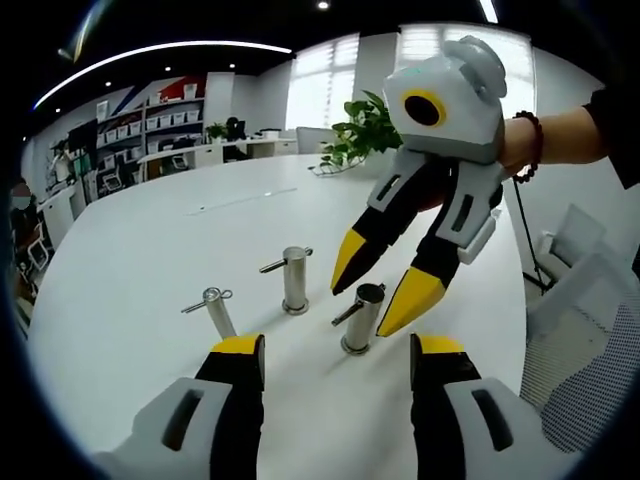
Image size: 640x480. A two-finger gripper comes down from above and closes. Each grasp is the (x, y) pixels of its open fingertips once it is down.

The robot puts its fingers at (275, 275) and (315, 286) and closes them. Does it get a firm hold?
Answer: Yes

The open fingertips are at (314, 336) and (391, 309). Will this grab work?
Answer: Yes

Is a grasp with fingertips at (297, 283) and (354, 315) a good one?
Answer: No

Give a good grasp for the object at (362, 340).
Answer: [[330, 304], [396, 336]]

